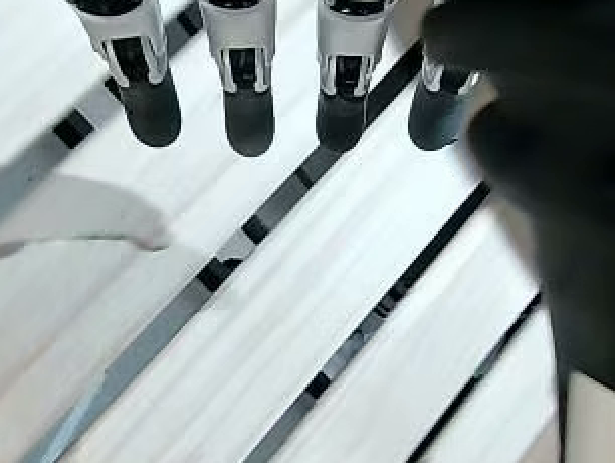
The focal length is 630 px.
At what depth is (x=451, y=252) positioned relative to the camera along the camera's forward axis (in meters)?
0.273

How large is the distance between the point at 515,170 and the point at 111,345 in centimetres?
17.6

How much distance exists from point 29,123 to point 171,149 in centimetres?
4.4

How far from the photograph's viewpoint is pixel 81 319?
7.89 inches

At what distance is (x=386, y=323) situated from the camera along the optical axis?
0.858 feet

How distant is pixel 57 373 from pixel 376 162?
139mm

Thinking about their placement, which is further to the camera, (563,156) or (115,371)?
(115,371)

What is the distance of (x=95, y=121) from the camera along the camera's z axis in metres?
0.194

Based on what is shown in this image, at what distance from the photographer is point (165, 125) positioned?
172mm

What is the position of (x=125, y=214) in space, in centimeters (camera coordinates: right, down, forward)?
(-5.8, -0.5, 20.3)

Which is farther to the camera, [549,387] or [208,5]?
[549,387]

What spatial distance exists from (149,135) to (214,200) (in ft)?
0.154

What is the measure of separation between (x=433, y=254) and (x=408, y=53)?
8.2 centimetres

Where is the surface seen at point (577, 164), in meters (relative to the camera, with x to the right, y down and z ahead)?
(0.022, -0.005, 0.053)

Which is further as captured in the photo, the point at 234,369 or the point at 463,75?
the point at 234,369

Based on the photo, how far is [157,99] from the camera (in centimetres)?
15.9

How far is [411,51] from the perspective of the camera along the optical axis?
25.1 cm

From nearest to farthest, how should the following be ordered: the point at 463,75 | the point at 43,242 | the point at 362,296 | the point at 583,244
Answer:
the point at 583,244 < the point at 463,75 < the point at 43,242 < the point at 362,296

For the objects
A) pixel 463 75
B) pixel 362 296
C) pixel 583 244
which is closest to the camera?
pixel 583 244

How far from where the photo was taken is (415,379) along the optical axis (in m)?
0.272

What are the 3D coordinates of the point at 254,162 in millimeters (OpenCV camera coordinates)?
(-18, -24, 224)

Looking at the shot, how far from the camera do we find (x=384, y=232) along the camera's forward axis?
0.254 metres

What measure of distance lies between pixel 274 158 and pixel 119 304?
0.246ft
